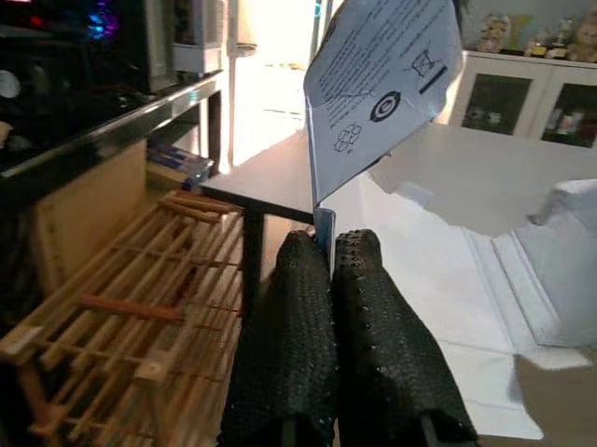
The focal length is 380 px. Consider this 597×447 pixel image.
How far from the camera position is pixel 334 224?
0.10 metres

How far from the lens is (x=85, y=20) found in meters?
0.92

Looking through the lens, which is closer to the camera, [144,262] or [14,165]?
[14,165]

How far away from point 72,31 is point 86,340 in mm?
735

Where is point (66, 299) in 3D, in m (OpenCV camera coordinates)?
(-0.390, 0.139, 0.634)

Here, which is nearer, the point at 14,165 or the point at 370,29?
the point at 370,29

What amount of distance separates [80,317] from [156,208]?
1.128ft

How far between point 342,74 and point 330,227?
0.05 m

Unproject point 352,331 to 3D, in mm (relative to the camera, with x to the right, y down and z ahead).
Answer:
(9, 19, 64)

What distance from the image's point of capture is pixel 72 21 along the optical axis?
3.007ft

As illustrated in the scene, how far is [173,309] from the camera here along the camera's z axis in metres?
0.61

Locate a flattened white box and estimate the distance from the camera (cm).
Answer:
[391,84], 9.6 cm

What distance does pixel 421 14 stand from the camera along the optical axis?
0.09m

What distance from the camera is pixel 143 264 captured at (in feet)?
2.45

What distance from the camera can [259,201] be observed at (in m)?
0.46

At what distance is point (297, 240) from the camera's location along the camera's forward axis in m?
0.09

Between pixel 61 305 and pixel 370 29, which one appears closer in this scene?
pixel 370 29

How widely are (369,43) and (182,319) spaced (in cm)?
58.5
